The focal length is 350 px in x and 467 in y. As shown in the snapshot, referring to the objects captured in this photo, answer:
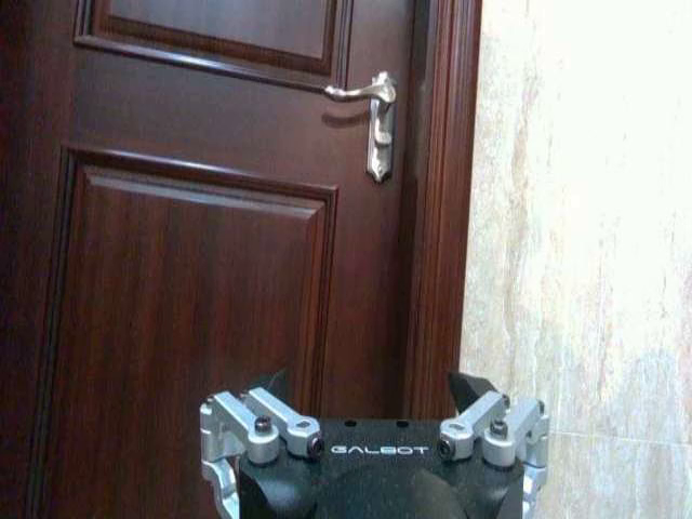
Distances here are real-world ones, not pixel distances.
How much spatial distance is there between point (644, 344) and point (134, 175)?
2.784ft

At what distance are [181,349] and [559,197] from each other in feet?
2.092

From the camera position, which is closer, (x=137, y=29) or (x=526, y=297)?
(x=526, y=297)

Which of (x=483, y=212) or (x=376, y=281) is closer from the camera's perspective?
(x=483, y=212)

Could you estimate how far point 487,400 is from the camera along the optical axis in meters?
0.152

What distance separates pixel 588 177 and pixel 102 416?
0.833 metres

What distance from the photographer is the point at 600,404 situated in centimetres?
54.5

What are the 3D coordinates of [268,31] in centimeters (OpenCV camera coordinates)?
(-14.4, -29.8, 60.9)

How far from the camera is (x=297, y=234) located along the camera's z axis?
0.603 meters

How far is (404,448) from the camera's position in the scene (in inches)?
5.15

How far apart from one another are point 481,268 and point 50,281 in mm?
676

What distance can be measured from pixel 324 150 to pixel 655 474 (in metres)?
0.658

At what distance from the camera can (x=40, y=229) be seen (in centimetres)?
55.3

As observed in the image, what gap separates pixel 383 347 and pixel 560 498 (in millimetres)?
317

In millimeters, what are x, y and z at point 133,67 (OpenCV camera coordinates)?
(-361, -240, 578)

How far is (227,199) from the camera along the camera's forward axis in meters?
0.591

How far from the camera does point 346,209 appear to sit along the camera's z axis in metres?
0.613

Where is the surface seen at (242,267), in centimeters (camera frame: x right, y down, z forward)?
(-18.3, 0.8, 59.2)

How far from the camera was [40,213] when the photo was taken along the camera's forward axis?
55.4 cm

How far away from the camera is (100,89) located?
1.873 feet
